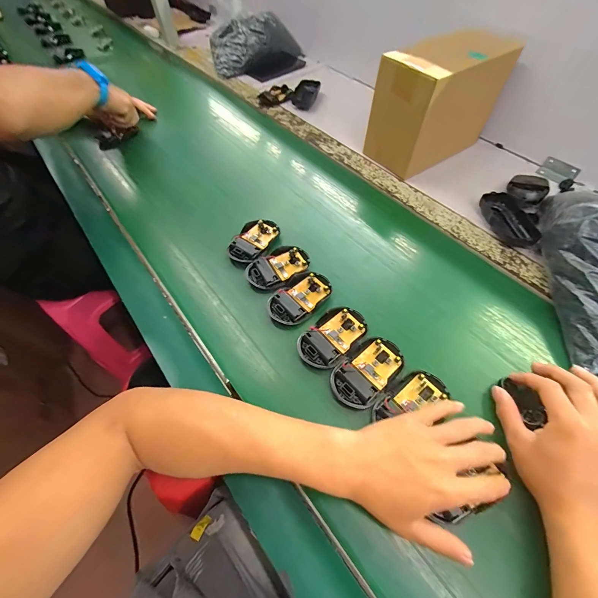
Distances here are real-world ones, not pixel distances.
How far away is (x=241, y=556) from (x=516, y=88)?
93.0 cm

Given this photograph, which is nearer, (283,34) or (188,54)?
(283,34)

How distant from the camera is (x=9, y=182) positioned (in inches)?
26.93

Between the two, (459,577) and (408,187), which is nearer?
(459,577)

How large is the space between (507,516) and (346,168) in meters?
0.571

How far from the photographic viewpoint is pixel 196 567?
1.367 ft

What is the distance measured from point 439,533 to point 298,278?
31.6cm

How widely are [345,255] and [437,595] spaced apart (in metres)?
0.392

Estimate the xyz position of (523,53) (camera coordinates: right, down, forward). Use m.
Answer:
(0.411, -0.450, 0.548)

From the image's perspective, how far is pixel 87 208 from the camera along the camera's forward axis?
1.871 ft

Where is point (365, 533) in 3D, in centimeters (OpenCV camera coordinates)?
(6.3, 22.2, 28.4)

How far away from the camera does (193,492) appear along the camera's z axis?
0.535m

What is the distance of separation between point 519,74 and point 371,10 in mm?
569

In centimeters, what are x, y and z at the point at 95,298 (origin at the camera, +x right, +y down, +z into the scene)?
(-55.8, -0.3, 82.1)

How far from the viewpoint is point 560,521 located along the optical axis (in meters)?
0.246

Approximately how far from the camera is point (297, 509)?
0.961 feet

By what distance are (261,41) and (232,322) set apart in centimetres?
83.2

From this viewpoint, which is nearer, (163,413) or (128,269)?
(163,413)

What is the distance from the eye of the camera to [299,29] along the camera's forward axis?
89.3 centimetres

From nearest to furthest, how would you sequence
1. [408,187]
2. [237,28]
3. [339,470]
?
[339,470] → [408,187] → [237,28]

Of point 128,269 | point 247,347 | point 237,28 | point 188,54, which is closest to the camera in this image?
point 247,347

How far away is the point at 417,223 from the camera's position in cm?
62.3

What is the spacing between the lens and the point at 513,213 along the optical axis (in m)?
0.492
